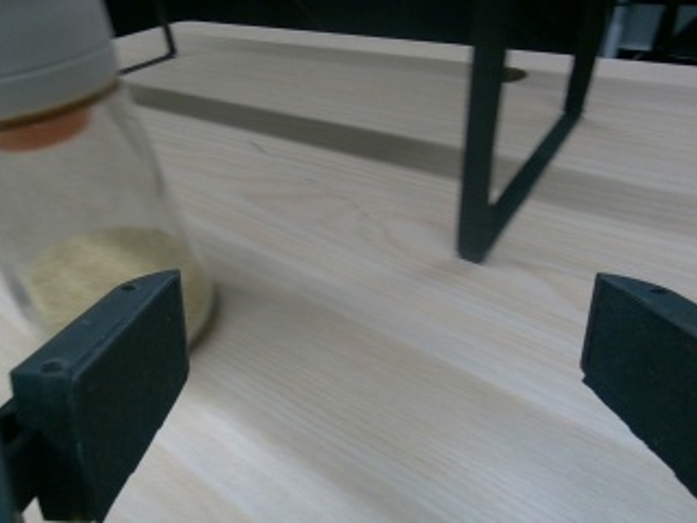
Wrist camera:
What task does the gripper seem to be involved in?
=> Possibly reaching for a jar
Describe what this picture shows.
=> Two dark gripper jaws are open above a pale wood-grain surface, with a clear jar holding a tan substance on the left and a black metal frame standing behind.
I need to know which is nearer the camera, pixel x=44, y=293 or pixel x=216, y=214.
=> pixel x=44, y=293
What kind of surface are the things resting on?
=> They are on a light-coloured surface with a wood-grain pattern.
